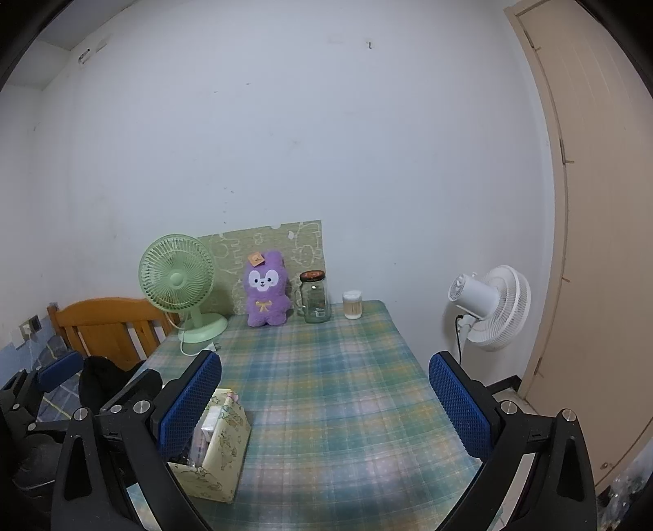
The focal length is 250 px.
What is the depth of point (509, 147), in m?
0.691
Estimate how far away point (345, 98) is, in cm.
63.4
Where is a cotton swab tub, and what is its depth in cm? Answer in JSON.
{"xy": [352, 304], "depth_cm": 71.1}
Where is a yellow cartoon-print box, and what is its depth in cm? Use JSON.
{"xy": [220, 441], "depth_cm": 25.0}
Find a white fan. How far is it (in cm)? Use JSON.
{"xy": [490, 306], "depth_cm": 65.6}
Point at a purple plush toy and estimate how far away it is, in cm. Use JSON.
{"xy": [266, 292], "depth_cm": 71.0}
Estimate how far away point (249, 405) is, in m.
0.424
